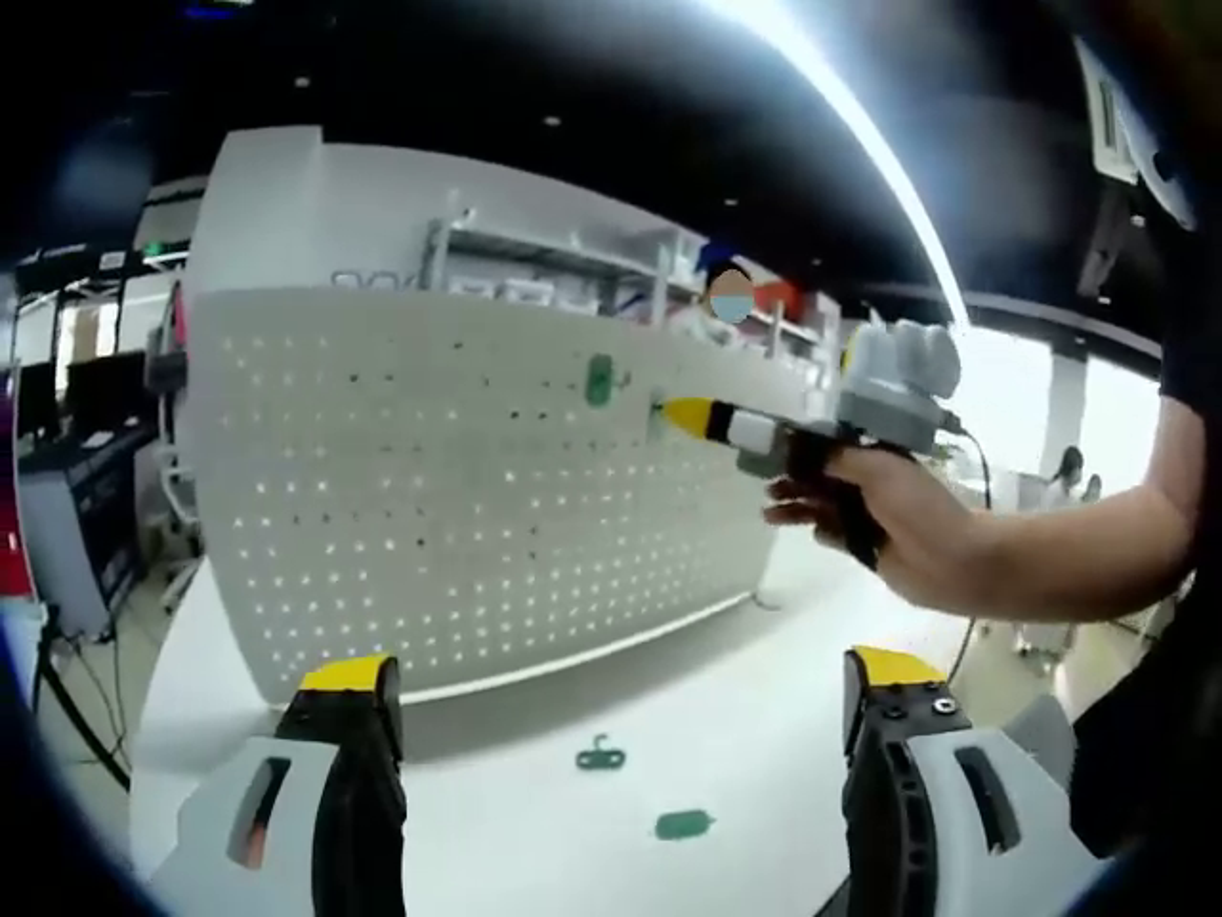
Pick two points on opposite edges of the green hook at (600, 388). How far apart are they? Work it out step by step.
True size: about 4.8 cm
Opposite edges: (600, 354), (600, 407)
Apparent size = 407 - 354 = 53 px
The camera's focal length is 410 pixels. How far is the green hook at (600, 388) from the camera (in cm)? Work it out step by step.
Depth = focal length * true size / apparent size = 410 * 4.8 / 53 = 37.1 cm
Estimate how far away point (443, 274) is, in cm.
226.7
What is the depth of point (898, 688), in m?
0.07
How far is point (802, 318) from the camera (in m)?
4.30
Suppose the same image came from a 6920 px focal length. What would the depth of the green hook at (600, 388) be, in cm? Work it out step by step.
Depth = focal length * true size / apparent size = 6920 * 4.8 / 53 = 626.7 cm
